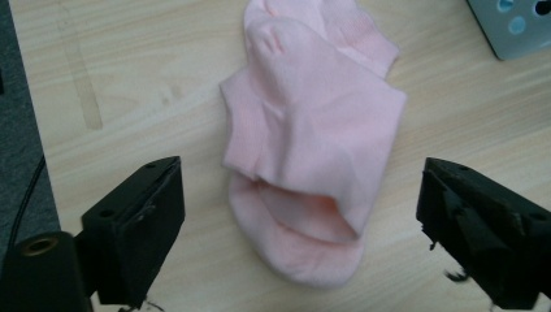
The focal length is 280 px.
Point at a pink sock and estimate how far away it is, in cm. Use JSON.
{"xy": [312, 148], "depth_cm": 13.5}
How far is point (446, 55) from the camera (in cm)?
18.5
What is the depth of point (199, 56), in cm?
17.9
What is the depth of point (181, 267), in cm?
15.8
